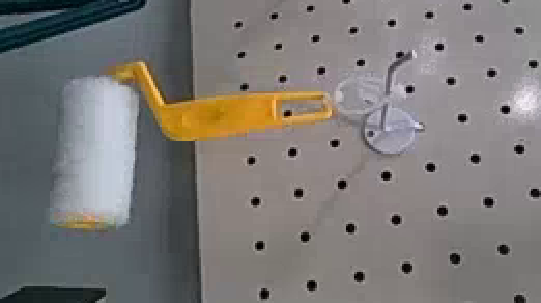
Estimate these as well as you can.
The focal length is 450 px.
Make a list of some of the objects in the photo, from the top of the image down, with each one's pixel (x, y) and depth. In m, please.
white pegboard hook: [390, 129], 0.299 m
yellow paint roller: [94, 164], 0.231 m

